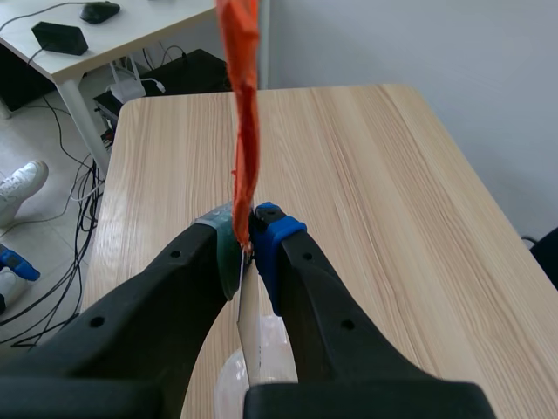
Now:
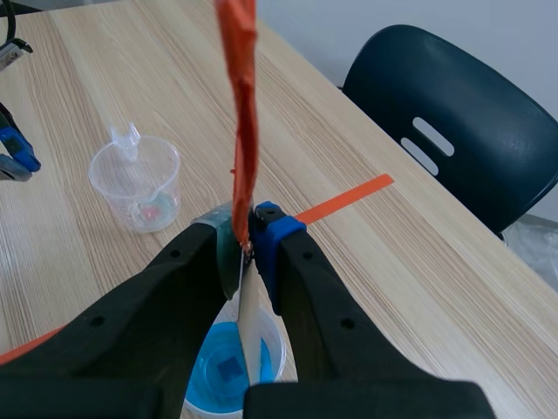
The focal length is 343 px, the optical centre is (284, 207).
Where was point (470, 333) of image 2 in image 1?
out of view
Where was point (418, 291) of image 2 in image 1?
out of view
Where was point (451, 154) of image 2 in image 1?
out of view
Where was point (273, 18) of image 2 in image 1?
[452, 112]
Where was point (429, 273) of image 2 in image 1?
out of view
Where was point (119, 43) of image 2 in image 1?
[285, 142]
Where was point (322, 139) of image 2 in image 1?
[510, 355]
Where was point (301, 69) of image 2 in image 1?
[492, 225]
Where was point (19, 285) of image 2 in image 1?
out of view
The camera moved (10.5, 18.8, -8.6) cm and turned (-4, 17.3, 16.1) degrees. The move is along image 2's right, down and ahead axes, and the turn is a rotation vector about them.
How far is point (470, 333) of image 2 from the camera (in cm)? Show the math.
Same point in image 1: out of view, so can't triangulate
Depth by eye ≈ 38.7 cm
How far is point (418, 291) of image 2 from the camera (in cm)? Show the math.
Same point in image 1: out of view, so can't triangulate
Depth by eye ≈ 41.1 cm
